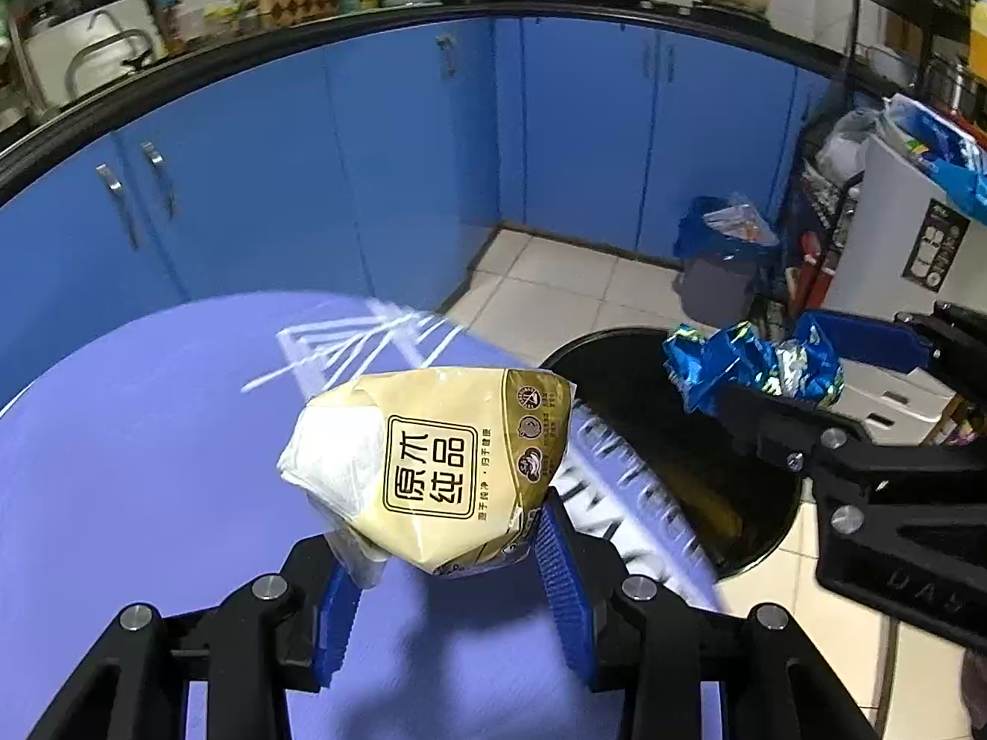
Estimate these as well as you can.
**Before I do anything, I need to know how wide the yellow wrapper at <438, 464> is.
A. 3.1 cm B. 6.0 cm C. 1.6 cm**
B

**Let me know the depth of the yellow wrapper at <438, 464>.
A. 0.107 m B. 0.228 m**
A

